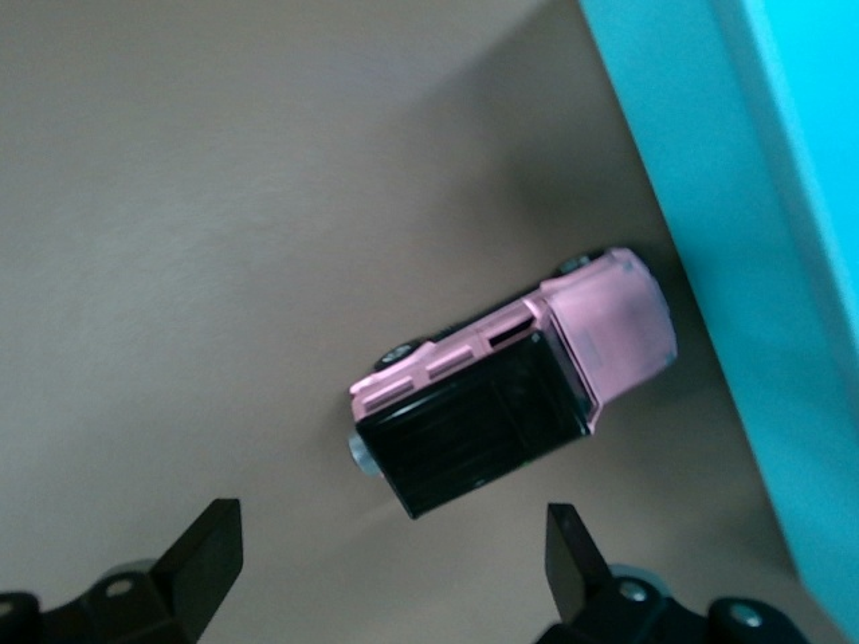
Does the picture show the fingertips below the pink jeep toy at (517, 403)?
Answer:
yes
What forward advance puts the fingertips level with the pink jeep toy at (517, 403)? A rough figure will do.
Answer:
1 cm
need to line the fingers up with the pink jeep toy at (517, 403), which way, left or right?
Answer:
right
